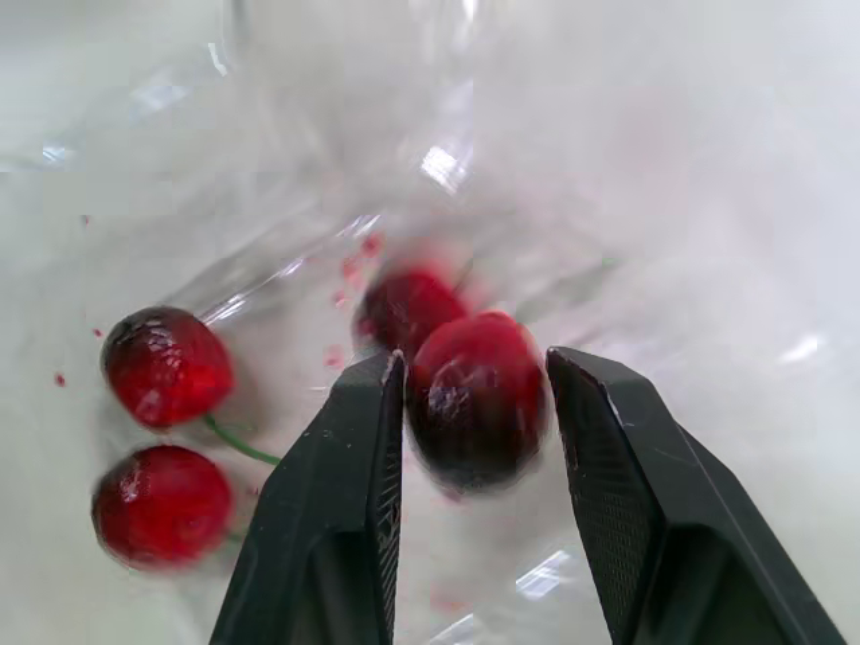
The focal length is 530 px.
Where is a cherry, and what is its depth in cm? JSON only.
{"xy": [163, 504], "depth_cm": 11.9}
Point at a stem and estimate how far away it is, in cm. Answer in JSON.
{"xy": [234, 442], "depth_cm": 14.2}
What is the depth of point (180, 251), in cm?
14.9
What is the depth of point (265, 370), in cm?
14.4
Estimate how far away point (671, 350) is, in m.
0.14
